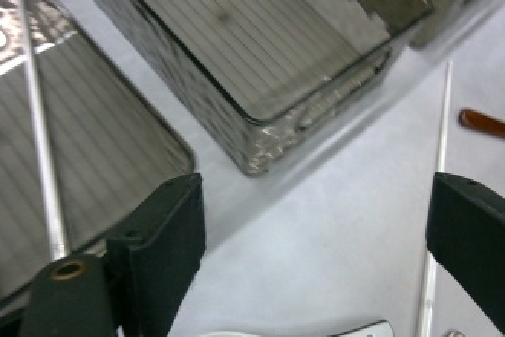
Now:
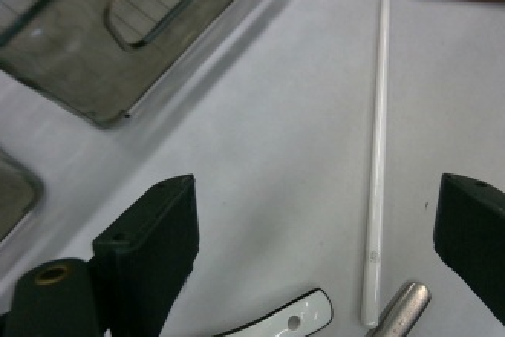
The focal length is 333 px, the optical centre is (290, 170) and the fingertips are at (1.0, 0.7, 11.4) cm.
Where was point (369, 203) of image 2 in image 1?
[425, 264]
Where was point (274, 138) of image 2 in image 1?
[363, 206]
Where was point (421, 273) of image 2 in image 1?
[460, 325]
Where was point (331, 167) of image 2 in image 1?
[400, 234]
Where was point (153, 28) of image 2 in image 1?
[312, 121]
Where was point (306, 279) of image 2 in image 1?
[377, 312]
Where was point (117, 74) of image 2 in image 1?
[281, 143]
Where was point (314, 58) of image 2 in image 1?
[394, 157]
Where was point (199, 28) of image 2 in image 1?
[326, 123]
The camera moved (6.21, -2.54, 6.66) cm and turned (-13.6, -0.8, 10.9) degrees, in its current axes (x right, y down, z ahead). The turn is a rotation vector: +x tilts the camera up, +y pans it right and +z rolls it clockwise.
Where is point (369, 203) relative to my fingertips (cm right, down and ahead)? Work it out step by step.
Match in image 1: (425, 264)
Lens distortion: small
Corrected for the turn = (425, 264) rotated by (13.6, 0.8, -10.9) degrees = (434, 157)
Parallax in x = 434 − 369 = 65 px
Pixels from centre = 434 − 290 = 144 px
Depth = (focal length × move right − pixels from centre × move ahead) ÷ parallax = (333 × 6.21 − 144 × 6.66) ÷ 65 = (2067.93 − 959.04) ÷ 65 = 1108.89 ÷ 65 = 17.1 cm
Right of the camera = (x − centre x) × depth ÷ focal length = (369 − 290) × 17.1 ÷ 333 = 4.1 cm
Down from the camera = (y − centre y) × depth ÷ focal length = (203 − 170) × 17.1 ÷ 333 = 1.7 cm
From the fingertips = (right, down, depth) − fingertips = (4.1, 1.7, 17.1) − (1.0, 0.7, 11.4) = (3.1, 1.0, 5.7) cm
Is that point where the fingertips would close? no
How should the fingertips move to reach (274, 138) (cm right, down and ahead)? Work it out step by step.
Match in image 1: (363, 206)
Lens distortion: small
Corrected for the turn = (363, 206) rotated by (13.6, 0.8, -10.9) degrees = (366, 112)
Parallax in x = 366 − 274 = 92 px
Pixels from centre = 366 − 290 = 76 px
Depth = (focal length × move right − pixels from centre × move ahead) ÷ parallax = (333 × 6.21 − 76 × 6.66) ÷ 92 = (2067.93 − 506.16) ÷ 92 = 1561.77 ÷ 92 = 17.0 cm
Right of the camera = (x − centre x) × depth ÷ focal length = (274 − 290) × 17.0 ÷ 333 = -0.8 cm
Down from the camera = (y − centre y) × depth ÷ focal length = (138 − 170) × 17.0 ÷ 333 = -1.6 cm
From the fingertips = (right, down, depth) − fingertips = (-0.8, -1.6, 17.0) − (1.0, 0.7, 11.4) = (-1.8, -2.3, 5.6) cm
Is that point where the fingertips would close? no
